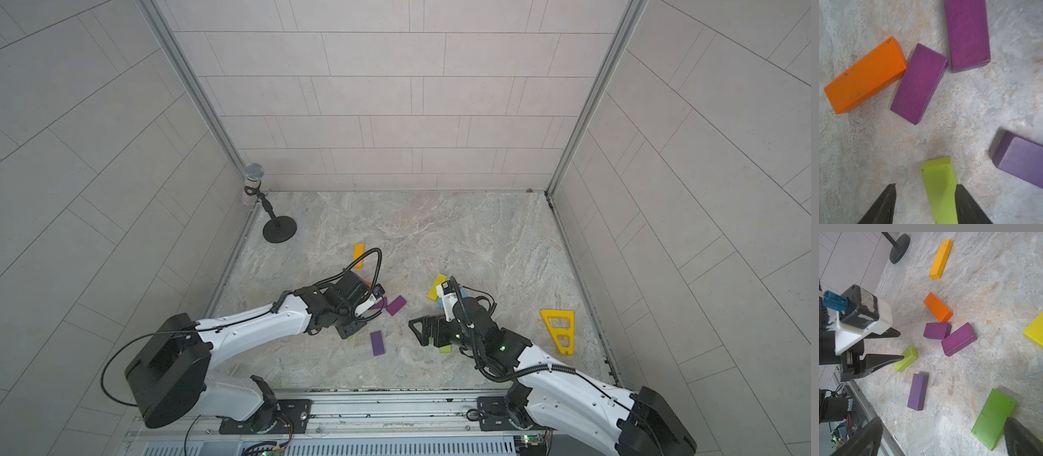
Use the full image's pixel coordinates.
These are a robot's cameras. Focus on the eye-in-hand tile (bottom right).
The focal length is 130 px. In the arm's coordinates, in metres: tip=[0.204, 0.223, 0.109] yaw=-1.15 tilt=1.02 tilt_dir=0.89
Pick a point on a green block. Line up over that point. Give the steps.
Green block: pixel (992, 418)
Spot straight below the gripper: (984, 416)
Gap right in the picture ≈ 0.010 m
Gap up in the picture ≈ -0.001 m
Picture right, in the arm's axes = (cos(yaw), sin(yaw)) = (cos(-1.15), sin(-1.15)) = (0.408, -0.913)
Picture up, in the arm's axes = (-sin(yaw), cos(yaw)) = (0.913, 0.408)
Move = gap right × picture right + gap up × picture up = 0.010 × (0.408, -0.913) + (-0.001) × (0.913, 0.408) = (0.003, -0.010) m
Target = tip + move = (0.204, 0.223) + (0.003, -0.010) = (0.207, 0.213) m
Distance to move = √(0.003² + (-0.010)²) = 0.010 m
Already lined up (within 0.02 m)? 0.010 < 0.02, so yes
